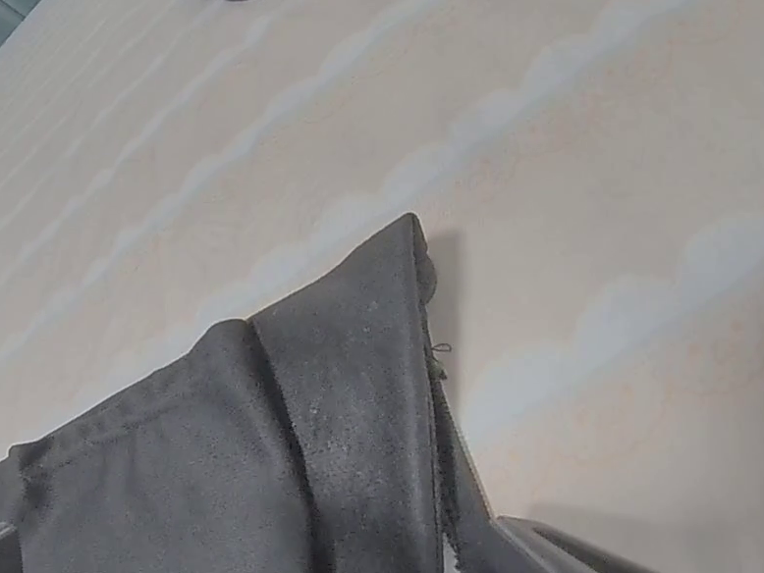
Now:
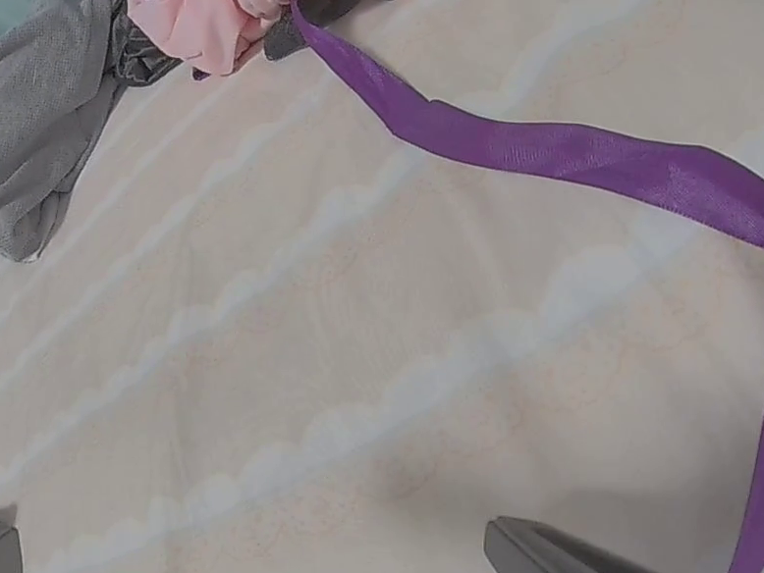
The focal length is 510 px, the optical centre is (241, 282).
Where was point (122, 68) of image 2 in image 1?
out of view
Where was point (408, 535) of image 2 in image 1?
out of view
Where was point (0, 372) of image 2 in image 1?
[266, 95]
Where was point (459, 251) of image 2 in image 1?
out of view
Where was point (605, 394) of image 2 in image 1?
out of view
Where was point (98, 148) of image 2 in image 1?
out of view
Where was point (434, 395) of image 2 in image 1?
out of view
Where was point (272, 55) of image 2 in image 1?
out of view
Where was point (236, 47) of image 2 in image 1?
out of view
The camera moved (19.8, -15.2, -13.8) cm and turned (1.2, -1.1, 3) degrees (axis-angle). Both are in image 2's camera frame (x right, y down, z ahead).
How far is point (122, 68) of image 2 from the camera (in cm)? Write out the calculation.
Same point in image 1: out of view, so can't triangulate
Depth by eye: about 41.8 cm
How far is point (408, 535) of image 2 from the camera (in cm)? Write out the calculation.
Same point in image 1: out of view, so can't triangulate
Depth by eye: about 12.2 cm
